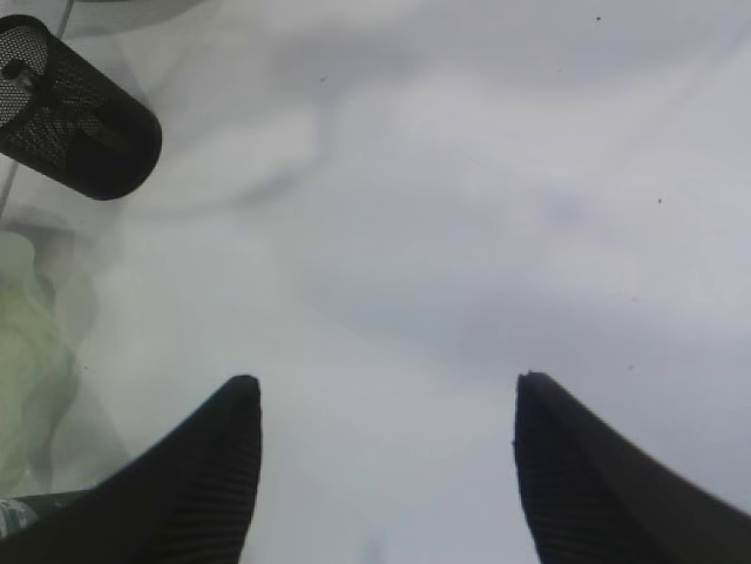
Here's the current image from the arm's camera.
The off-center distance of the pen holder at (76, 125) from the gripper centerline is 19 centimeters left.
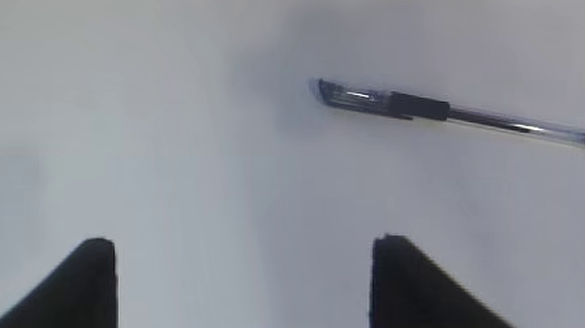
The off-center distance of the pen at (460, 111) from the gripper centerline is 11 centimeters right.
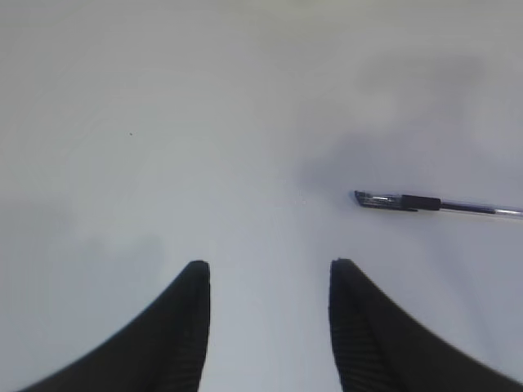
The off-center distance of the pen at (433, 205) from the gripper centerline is 14 centimeters right.
